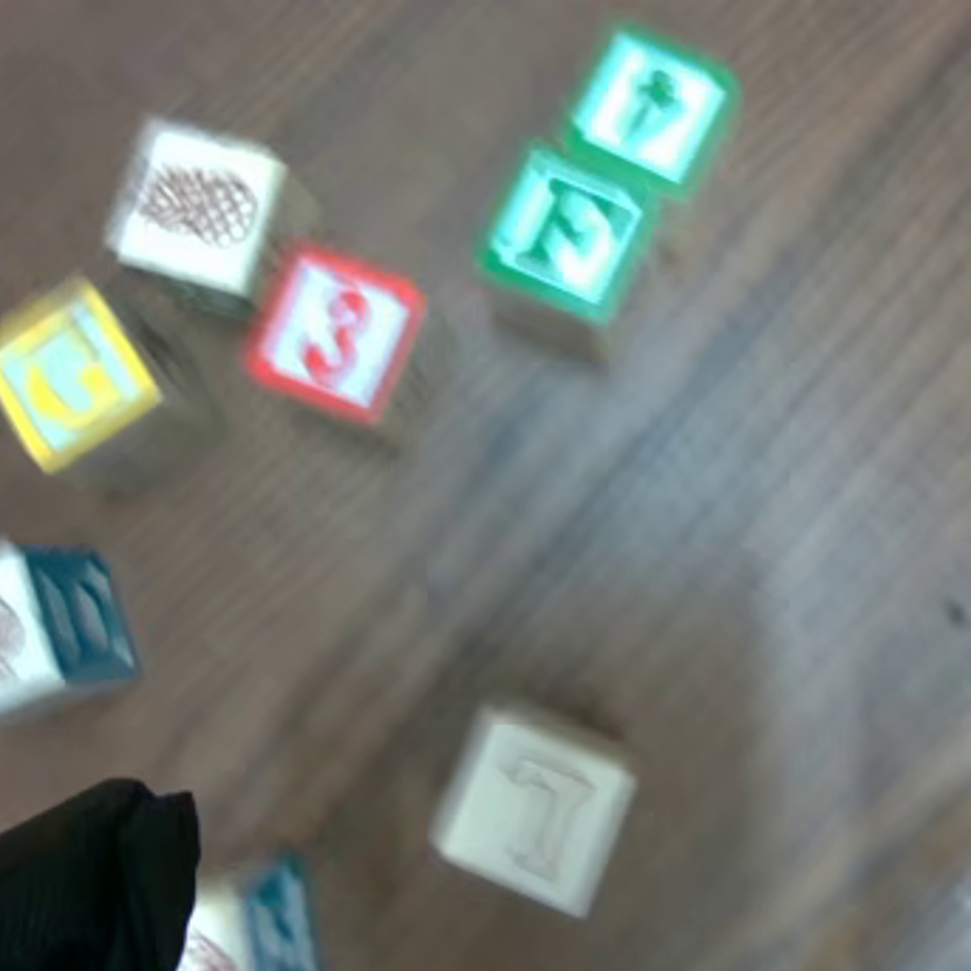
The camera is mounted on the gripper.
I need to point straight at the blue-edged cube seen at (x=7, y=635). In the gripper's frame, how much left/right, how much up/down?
left 12 cm and down 3 cm

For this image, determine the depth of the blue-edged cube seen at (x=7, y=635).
approx. 19 cm

